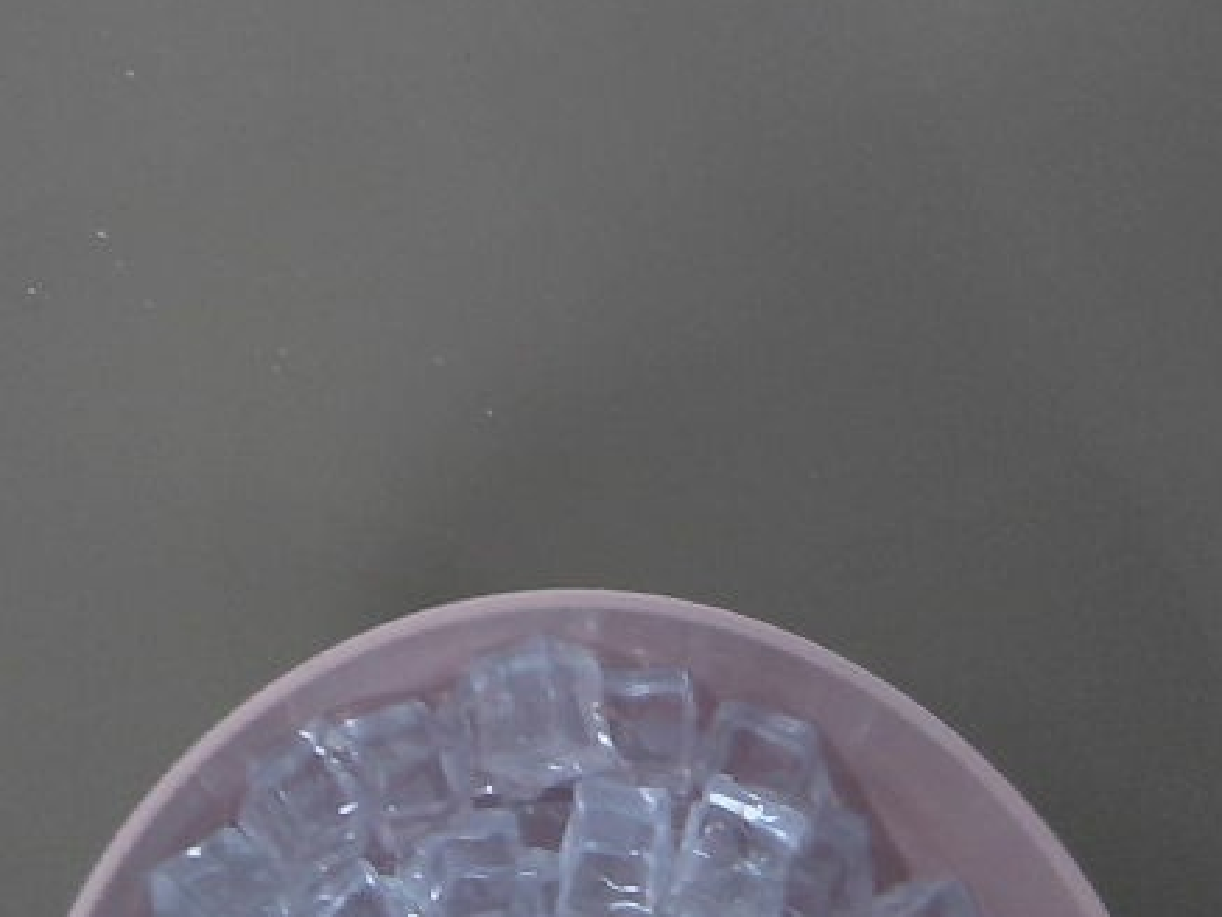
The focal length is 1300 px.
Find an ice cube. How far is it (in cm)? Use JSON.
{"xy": [622, 826], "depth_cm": 26.2}
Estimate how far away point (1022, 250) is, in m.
0.350
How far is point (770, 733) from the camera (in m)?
0.267
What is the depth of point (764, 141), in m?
0.362
